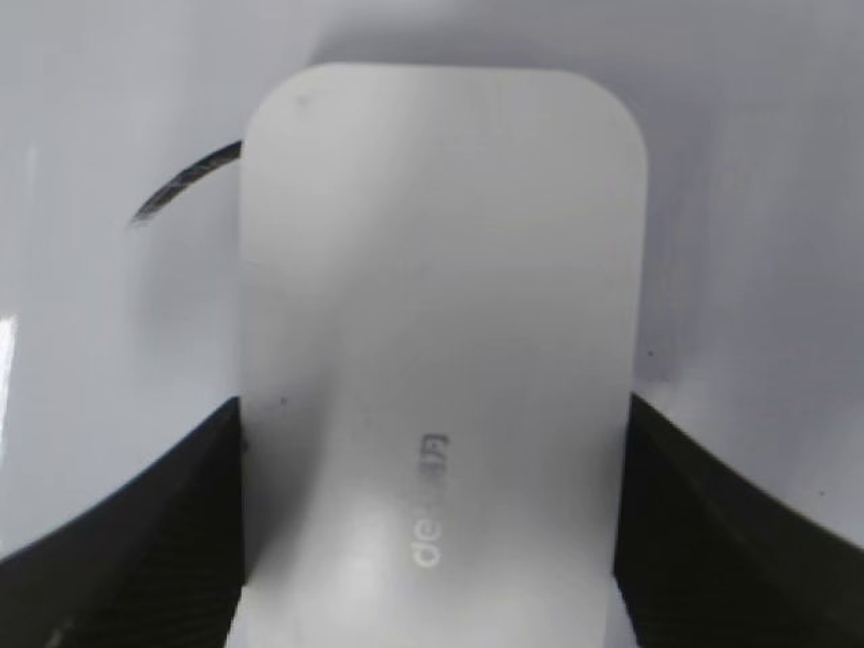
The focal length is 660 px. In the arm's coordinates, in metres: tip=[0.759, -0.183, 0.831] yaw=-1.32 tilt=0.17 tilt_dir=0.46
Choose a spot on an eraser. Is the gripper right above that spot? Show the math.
Eraser: at (439, 299)
Going straight down, the gripper lands at: (428, 438)
Error right in the image: about 0.002 m
Error up in the image: about 0.029 m
Image right, in the arm's axes = (cos(yaw), sin(yaw)) = (cos(-1.32), sin(-1.32)) = (0.248, -0.969)
Image up, in the arm's axes = (-sin(yaw), cos(yaw)) = (0.969, 0.248)
Move = error right * image right + error up * image up = 0.002 * (0.248, -0.969) + 0.029 * (0.969, 0.248) = (0.029, 0.005) m
Goal = tip + move = (0.759, -0.183) + (0.029, 0.005) = (0.788, -0.178) m
Distance to move = sqrt(0.029^2 + 0.005^2) = 0.029 m
Lined up (within 0.02 m)? 0.029 >= 0.02, so no
